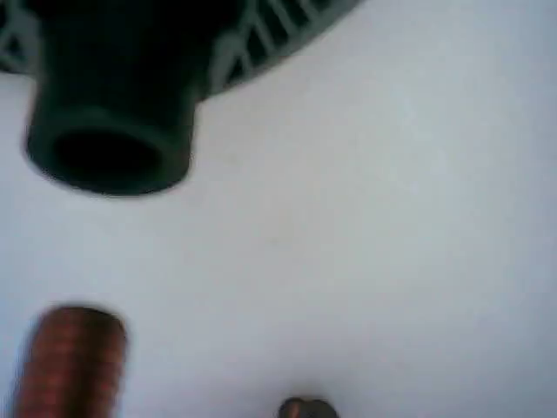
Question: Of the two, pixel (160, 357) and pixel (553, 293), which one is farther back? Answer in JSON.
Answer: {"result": "pixel (553, 293)"}

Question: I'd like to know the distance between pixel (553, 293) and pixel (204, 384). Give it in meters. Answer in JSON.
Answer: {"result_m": 0.206}

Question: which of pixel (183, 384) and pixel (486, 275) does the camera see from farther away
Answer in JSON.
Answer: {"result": "pixel (486, 275)"}

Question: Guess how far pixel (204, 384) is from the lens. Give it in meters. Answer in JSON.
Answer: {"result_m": 0.186}

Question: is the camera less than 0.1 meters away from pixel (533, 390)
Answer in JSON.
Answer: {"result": false}

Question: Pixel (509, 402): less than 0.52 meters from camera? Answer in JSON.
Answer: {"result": true}

